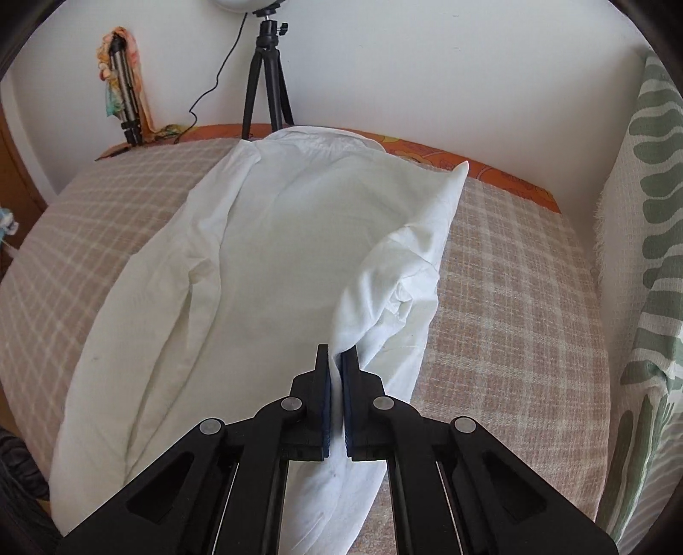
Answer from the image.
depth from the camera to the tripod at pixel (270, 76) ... 0.269 meters
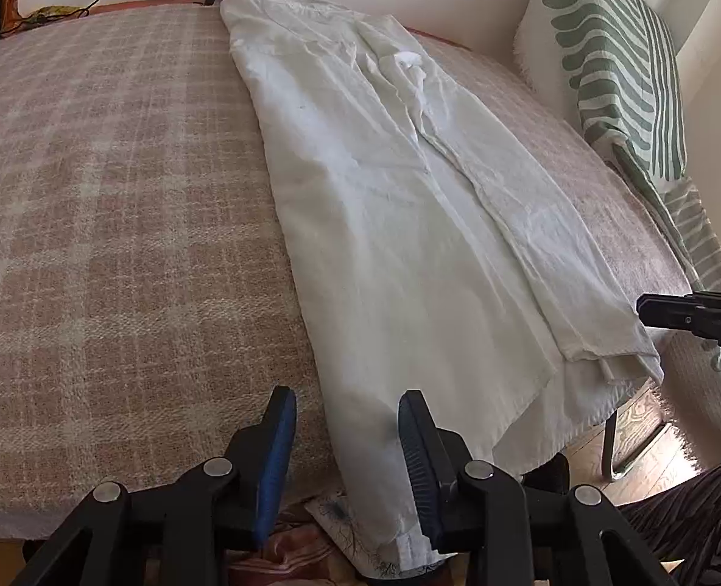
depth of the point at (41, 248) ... 0.128 meters
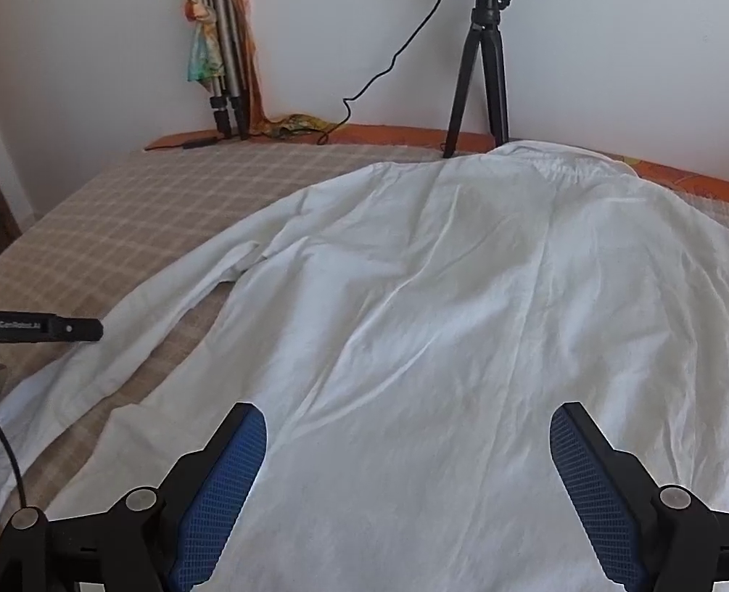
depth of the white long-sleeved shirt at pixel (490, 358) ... 0.266 meters
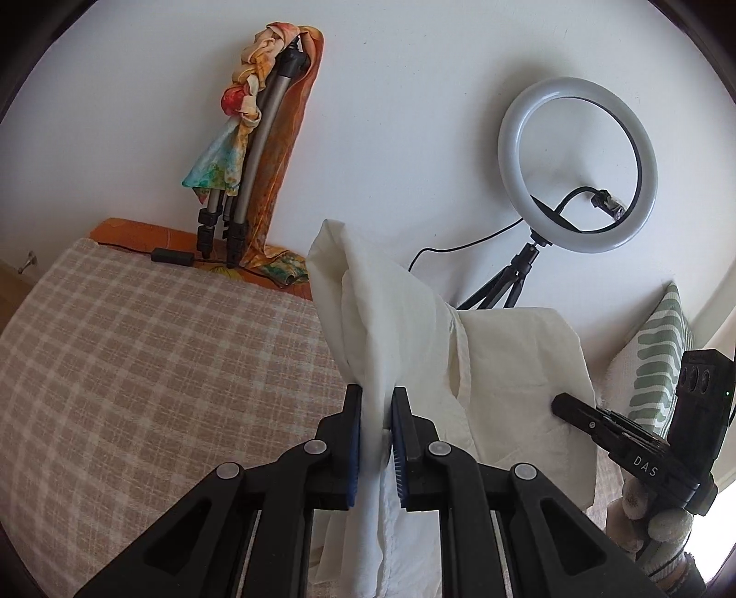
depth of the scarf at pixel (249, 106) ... 0.209 meters
